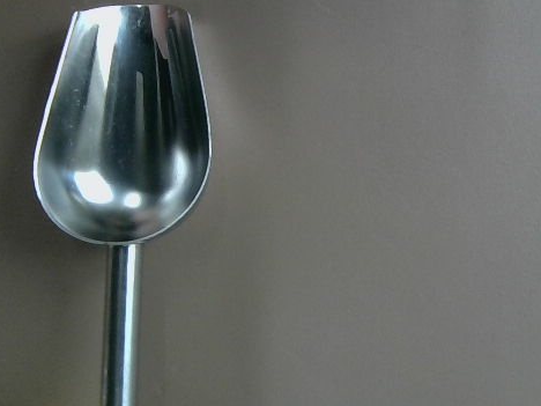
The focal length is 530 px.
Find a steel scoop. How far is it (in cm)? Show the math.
Pixel: (126, 141)
Opposite edges: (35, 190), (174, 225)
Apparent size = √((174 - 35)² + (225 - 190)²) = 143 px
Physical size ≈ 7.7 cm
Distance from the camera = focal length · physical size / apparent size = 530 · 7.7 / 143 = 28.5 cm
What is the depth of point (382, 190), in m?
0.334
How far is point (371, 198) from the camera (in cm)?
33.4
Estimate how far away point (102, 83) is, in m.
0.316
